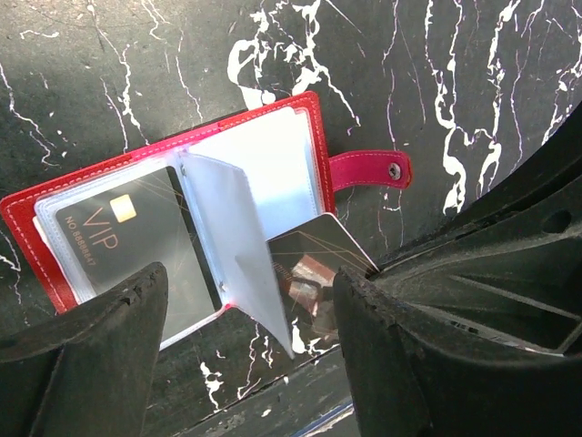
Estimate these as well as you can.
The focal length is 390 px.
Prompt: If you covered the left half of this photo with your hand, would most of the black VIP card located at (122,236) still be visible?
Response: no

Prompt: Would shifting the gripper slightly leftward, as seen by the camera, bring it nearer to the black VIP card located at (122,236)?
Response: yes

